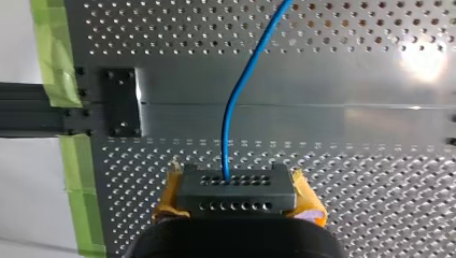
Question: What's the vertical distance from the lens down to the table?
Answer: 42.7 cm.

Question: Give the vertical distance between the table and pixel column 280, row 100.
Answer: 0.0 cm.

